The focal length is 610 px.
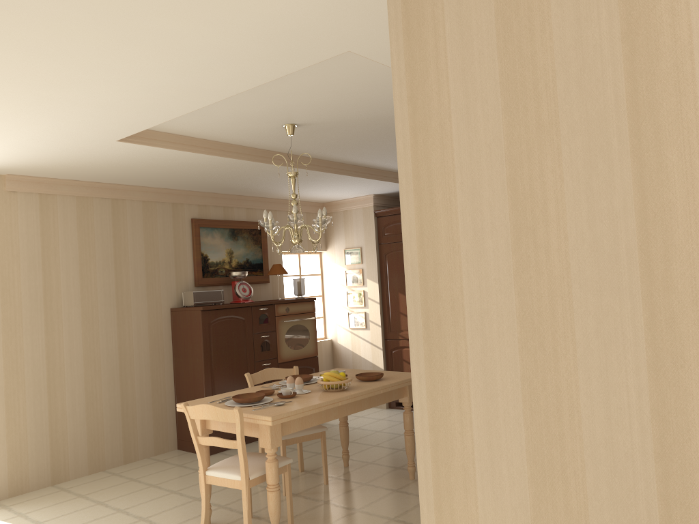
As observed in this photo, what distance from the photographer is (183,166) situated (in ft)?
15.9

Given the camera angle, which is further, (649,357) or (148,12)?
(148,12)

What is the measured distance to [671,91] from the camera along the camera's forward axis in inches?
54.7

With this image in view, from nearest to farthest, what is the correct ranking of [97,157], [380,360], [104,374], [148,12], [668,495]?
[668,495] → [148,12] → [97,157] → [104,374] → [380,360]

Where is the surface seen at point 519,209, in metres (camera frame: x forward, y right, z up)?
(1.63, 0.46, 0.14)

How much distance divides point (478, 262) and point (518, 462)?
21.9 inches

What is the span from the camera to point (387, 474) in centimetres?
464

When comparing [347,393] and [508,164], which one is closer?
[508,164]

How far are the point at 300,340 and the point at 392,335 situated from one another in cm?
116

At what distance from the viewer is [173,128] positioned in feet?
13.5

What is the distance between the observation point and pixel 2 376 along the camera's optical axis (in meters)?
4.65

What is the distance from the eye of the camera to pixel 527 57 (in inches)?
63.4

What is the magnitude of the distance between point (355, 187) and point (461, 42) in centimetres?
472

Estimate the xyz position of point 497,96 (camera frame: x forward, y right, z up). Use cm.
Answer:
(167, 41, 46)

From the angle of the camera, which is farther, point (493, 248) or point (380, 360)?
point (380, 360)

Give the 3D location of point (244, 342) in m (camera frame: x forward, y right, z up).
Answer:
(5.87, -1.02, -0.78)

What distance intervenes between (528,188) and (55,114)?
2.76m

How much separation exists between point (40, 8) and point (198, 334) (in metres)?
3.77

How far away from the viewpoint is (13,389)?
4.71 metres

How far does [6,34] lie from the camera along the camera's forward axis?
2291 millimetres

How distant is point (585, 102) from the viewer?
4.97ft

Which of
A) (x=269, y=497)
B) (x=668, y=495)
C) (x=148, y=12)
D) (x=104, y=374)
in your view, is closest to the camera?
(x=668, y=495)

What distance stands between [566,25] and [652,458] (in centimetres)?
108
